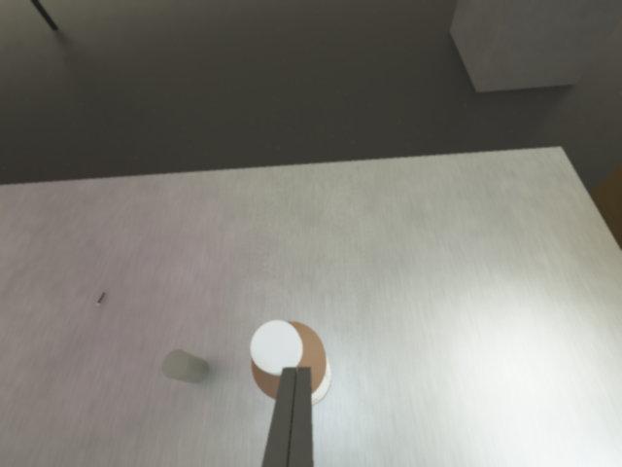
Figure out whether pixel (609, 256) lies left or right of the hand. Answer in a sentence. The side of the gripper that pixel (609, 256) is on is the right.
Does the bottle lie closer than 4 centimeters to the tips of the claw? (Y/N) Y
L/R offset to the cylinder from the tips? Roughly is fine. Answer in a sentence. The left-right offset of the cylinder with respect to the end effector is 12 centimeters to the left.
